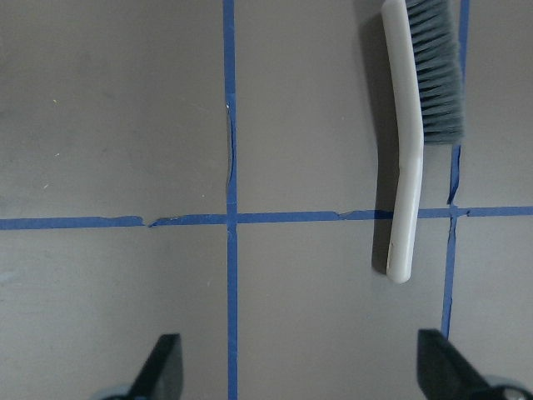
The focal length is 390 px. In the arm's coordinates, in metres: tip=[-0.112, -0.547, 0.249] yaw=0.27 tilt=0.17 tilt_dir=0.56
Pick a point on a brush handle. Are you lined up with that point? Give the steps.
Brush handle: pixel (404, 49)
Where the gripper would land: (245, 245)
Error right in the picture ≈ 0.153 m
Error up in the picture ≈ 0.186 m
Picture right, in the arm's axes = (cos(yaw), sin(yaw)) = (cos(0.27), sin(0.27)) = (0.964, 0.267)
Picture up, in the arm's axes = (-sin(yaw), cos(yaw)) = (-0.267, 0.964)
Move = error right × picture right + error up × picture up = 0.153 × (0.964, 0.267) + 0.186 × (-0.267, 0.964) = (0.098, 0.220) m
New position = tip + move = (-0.112, -0.547) + (0.098, 0.220) = (-0.014, -0.327) m
Distance to move = √(0.098² + 0.220²) = 0.241 m
Lined up (within 0.02 m)? 0.241 ≥ 0.02, so no
